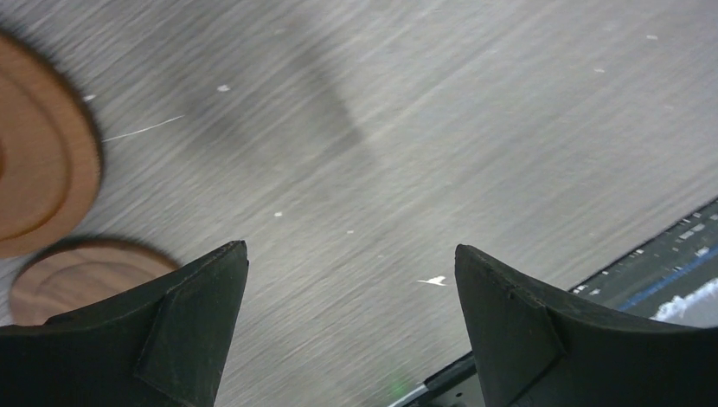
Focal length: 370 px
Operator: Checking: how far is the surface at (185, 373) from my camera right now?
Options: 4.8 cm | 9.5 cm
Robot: 9.5 cm
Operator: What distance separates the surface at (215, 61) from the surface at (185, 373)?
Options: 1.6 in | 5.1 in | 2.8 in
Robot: 5.1 in
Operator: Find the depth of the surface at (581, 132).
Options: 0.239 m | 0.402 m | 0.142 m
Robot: 0.239 m
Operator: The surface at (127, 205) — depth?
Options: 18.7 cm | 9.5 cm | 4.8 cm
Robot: 18.7 cm
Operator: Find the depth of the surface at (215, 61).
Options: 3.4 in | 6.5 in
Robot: 6.5 in
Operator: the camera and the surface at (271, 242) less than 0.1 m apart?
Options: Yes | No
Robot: No
